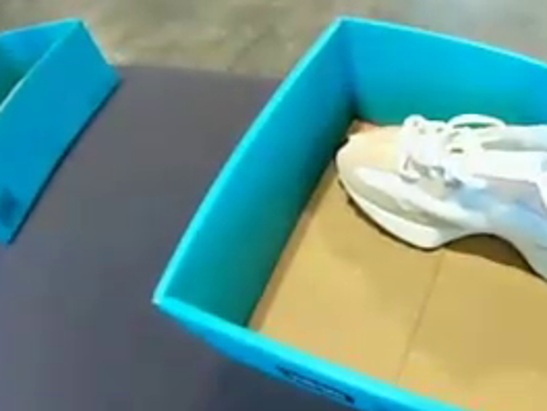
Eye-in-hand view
When the surface at <235, 55> and the surface at <469, 351> are compared by distance to the camera, the closer is the surface at <469, 351>.
The camera's distance to the surface at <164, 102> is greater than its distance to the surface at <214, 378> by 23.7 cm.
The distance between the lens and the surface at <195, 345> is 40.0 cm.
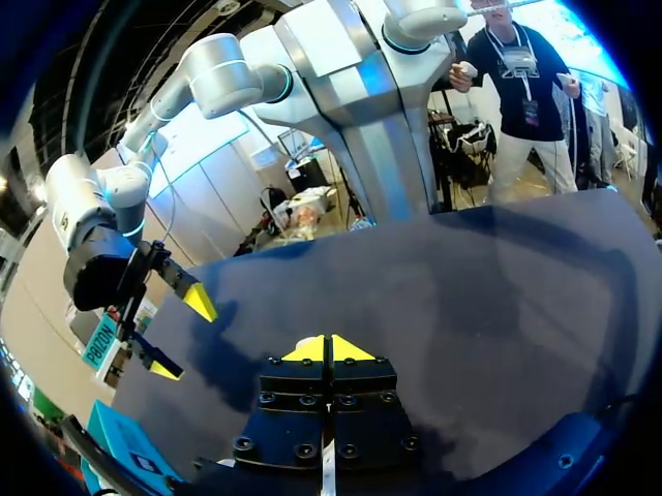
When the surface at <330, 103> and the surface at <169, 273> are compared by distance to the camera, the closer is the surface at <169, 273>.
The distance between the lens and the surface at <505, 152> is 82.4 cm.
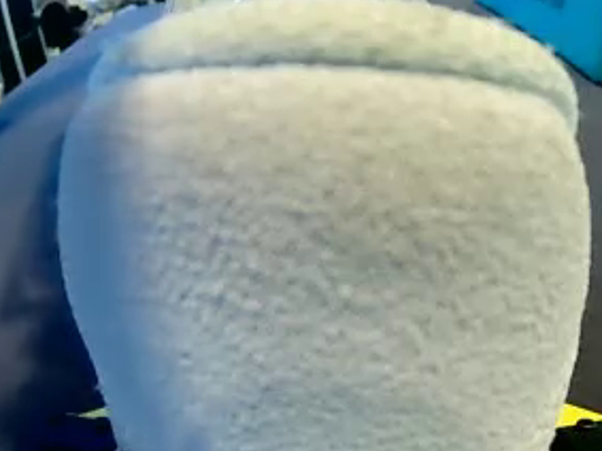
When the surface at <358, 286> and the surface at <590, 130> are compared by distance to the camera, the closer is the surface at <358, 286>.
The distance between the lens and the surface at <413, 186> is 4.6 cm.
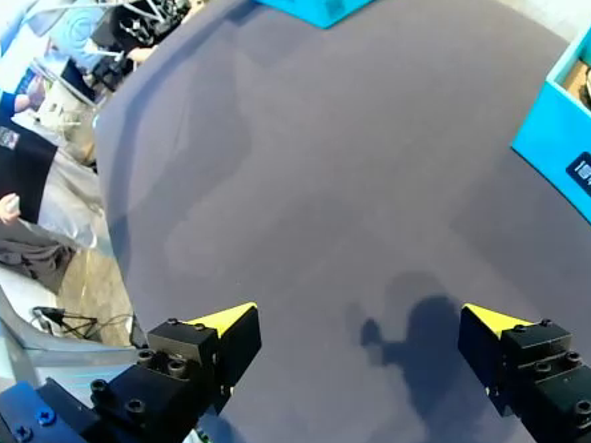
When the surface at <395, 232> and the surface at <177, 221> are compared by distance to the camera, the closer is the surface at <395, 232>.
The distance between the lens and the surface at <513, 36> is 30.8 cm.
